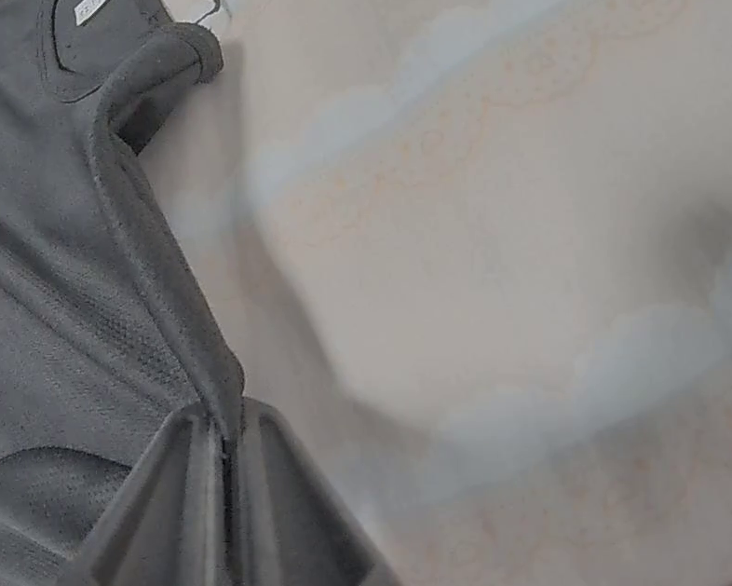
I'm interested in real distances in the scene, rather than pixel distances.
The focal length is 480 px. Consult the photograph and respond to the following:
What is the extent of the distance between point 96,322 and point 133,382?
2.1 centimetres

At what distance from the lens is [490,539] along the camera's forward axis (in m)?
0.09

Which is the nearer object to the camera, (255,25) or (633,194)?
(633,194)

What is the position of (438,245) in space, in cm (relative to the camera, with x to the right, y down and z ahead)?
(1.5, -0.9, 10.1)

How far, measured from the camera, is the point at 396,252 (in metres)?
0.10

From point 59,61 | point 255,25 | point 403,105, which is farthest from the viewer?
point 59,61

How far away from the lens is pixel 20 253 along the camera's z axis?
133mm

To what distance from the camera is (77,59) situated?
0.515 feet

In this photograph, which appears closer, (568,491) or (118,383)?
(568,491)

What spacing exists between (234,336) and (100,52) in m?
0.13

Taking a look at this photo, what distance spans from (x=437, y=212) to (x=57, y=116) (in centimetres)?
14.1

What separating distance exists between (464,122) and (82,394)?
0.12 metres

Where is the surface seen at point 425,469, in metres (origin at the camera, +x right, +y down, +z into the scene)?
(0.012, 0.033, 0.096)

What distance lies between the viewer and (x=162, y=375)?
10.8 cm

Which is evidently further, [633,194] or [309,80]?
[309,80]

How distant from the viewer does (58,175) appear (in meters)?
0.13

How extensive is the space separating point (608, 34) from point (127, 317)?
5.14 inches

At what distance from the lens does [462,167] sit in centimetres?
10.1

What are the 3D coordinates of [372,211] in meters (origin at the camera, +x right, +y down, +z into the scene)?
(0.002, -0.018, 0.107)

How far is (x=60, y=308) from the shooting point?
4.78 inches

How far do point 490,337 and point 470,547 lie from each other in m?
0.04

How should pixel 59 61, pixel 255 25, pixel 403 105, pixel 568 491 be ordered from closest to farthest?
1. pixel 568 491
2. pixel 403 105
3. pixel 255 25
4. pixel 59 61

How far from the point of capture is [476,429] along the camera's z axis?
0.09 meters
